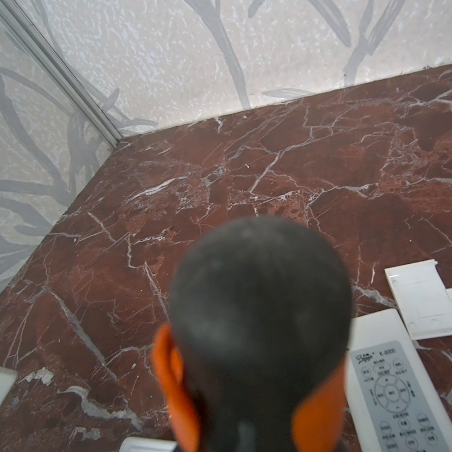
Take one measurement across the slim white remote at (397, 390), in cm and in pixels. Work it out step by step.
Physical size: about 5.5 cm
Opposite edges: (351, 413), (428, 376)
Size in the image = sqrt((428 - 351)^2 + (413 - 376)^2) = 85 px
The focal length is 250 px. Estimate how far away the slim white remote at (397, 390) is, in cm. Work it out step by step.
Depth = focal length * physical size / size in the image = 250 * 5.5 / 85 = 16.2 cm
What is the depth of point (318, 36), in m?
0.416
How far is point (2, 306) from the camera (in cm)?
40.2
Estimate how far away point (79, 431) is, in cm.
24.1
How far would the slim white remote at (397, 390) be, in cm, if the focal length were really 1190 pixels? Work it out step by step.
Depth = focal length * physical size / size in the image = 1190 * 5.5 / 85 = 77.0 cm
